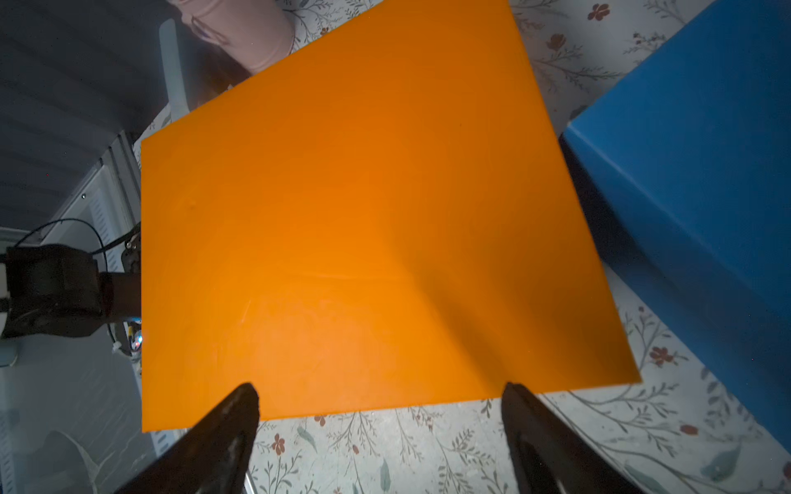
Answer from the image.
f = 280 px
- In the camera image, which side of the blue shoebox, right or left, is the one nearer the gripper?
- left
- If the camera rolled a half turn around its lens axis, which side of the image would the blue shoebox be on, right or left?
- left
